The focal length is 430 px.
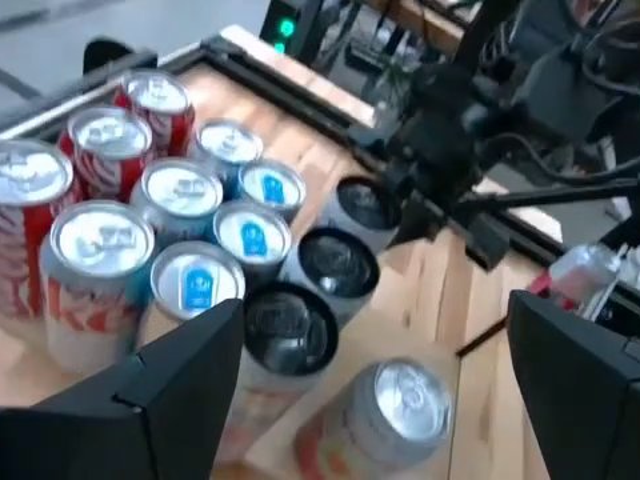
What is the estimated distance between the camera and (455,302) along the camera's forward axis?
59.0 centimetres

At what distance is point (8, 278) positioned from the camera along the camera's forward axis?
10.82 inches

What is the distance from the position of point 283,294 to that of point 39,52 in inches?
88.83

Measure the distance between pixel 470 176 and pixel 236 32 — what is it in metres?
0.63

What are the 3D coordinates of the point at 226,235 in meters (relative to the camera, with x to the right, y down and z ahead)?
(-0.059, -0.003, 0.271)

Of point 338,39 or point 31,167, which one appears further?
point 338,39

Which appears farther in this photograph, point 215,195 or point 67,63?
point 67,63

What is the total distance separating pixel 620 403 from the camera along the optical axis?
6.7cm

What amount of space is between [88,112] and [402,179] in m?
0.25

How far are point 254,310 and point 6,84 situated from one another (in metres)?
2.03

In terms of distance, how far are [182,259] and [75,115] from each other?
14.9 cm

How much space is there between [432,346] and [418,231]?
0.625 ft

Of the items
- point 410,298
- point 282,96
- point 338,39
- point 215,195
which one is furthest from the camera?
point 338,39

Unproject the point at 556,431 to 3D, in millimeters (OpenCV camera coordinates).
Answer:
(46, 37, 83)

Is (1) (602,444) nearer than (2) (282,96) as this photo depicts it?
Yes

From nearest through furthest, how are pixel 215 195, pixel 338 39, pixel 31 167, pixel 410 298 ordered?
pixel 31 167
pixel 215 195
pixel 410 298
pixel 338 39

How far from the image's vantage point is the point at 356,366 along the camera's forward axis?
16.10 inches

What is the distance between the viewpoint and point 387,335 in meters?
0.45

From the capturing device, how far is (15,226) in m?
0.24

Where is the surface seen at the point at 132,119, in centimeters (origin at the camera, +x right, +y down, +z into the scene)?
(-13.9, -8.9, 31.9)

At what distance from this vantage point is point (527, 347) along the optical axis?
0.09 metres

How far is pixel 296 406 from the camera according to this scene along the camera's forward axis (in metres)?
0.36

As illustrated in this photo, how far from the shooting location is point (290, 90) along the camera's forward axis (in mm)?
757
